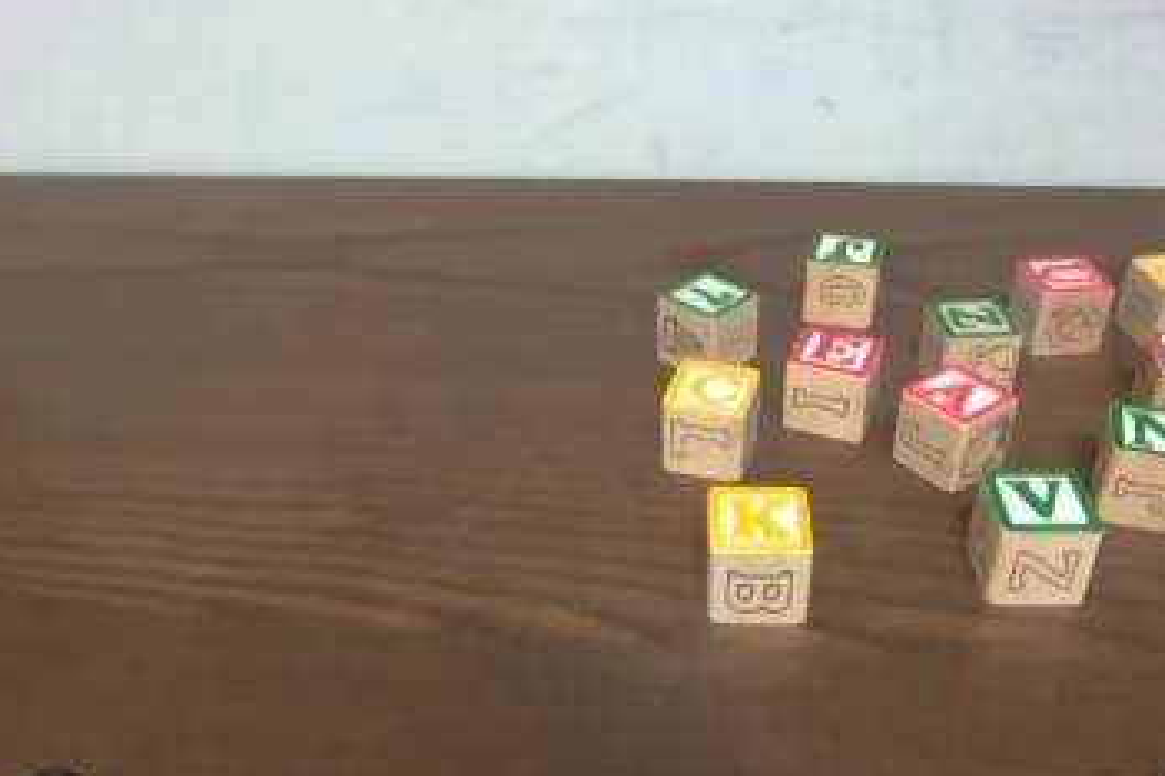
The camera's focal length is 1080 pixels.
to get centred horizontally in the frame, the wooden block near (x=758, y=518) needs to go left.
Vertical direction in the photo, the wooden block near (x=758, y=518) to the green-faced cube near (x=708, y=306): up.
